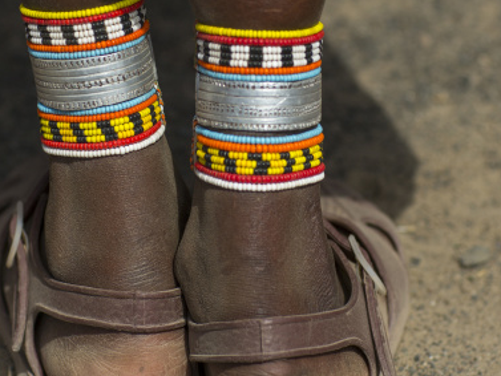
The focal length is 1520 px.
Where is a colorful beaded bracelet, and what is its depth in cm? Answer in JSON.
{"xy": [259, 105], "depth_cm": 72.2}
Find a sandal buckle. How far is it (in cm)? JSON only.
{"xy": [16, 235], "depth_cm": 81.0}
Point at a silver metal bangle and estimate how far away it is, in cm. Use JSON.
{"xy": [96, 79], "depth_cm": 74.4}
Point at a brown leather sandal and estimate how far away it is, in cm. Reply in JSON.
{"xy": [308, 339], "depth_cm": 73.6}
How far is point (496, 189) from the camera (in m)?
0.982
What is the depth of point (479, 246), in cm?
93.0
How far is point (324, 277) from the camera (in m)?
0.763
